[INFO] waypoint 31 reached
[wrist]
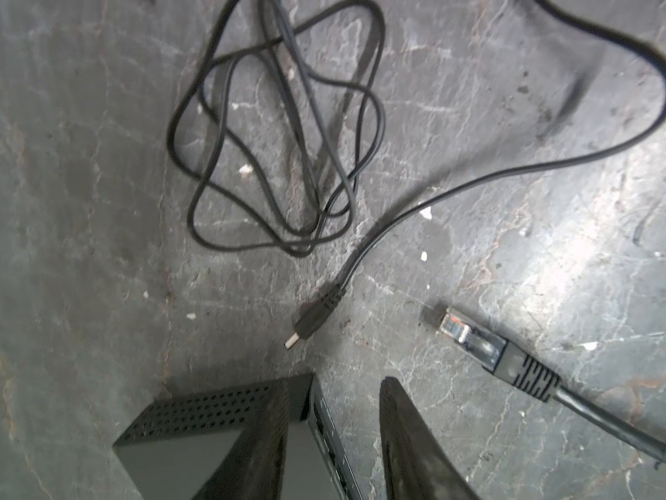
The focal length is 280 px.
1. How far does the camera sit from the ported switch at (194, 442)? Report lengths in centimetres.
Approx. 12.3 cm.
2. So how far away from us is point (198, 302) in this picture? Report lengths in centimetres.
Approx. 13.2 cm.
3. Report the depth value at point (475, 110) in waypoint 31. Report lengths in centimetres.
Approx. 8.8 cm.
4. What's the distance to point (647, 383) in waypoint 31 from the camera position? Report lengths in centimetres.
Approx. 10.7 cm.
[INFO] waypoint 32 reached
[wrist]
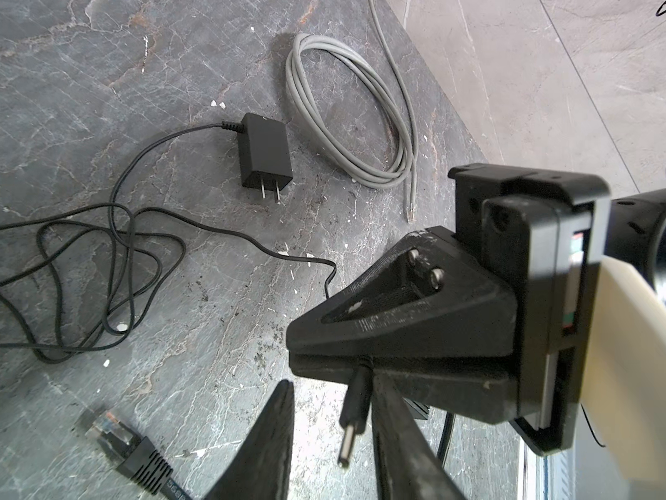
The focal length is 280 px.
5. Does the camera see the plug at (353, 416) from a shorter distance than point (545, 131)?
Yes.
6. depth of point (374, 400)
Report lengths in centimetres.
Approx. 8.5 cm.
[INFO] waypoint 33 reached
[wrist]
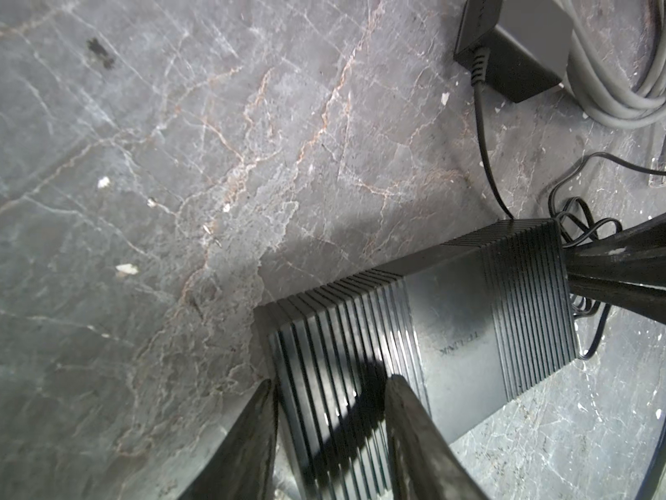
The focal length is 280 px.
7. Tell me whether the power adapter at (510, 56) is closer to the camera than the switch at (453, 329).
No.
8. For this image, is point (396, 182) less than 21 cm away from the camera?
Yes.
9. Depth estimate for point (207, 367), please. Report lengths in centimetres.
Approx. 10.2 cm.
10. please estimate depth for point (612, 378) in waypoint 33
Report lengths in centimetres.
Approx. 20.0 cm.
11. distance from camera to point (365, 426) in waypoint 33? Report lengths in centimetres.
Approx. 9.2 cm.
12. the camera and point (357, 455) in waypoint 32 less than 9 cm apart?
No.
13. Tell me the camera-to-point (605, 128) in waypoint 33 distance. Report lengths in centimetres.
Approx. 19.3 cm.
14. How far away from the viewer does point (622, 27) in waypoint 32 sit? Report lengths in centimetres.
Approx. 43.4 cm.
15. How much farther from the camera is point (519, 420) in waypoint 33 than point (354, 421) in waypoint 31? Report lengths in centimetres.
2.7 cm.
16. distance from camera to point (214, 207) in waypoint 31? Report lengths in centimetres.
Approx. 11.5 cm.
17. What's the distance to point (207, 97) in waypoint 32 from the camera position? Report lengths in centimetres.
Approx. 22.5 cm.
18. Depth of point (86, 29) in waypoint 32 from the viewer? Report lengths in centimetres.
Approx. 18.3 cm.
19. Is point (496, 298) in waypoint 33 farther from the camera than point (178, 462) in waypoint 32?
No.
